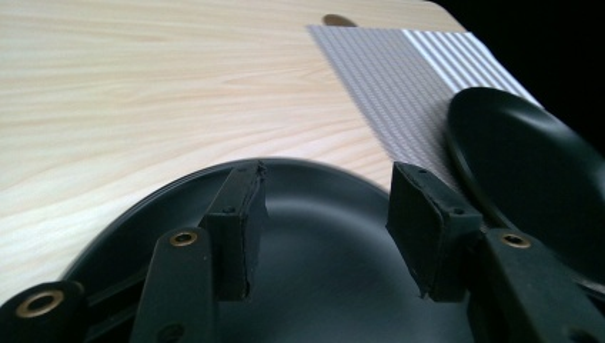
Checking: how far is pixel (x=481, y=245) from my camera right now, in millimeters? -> approx. 71 mm
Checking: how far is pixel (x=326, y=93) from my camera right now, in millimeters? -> approx. 289 mm
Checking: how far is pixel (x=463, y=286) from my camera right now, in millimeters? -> approx. 78 mm
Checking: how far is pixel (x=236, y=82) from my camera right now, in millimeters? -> approx. 261 mm
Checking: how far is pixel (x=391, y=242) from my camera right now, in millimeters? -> approx. 189 mm
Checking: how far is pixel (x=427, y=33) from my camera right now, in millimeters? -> approx. 434 mm
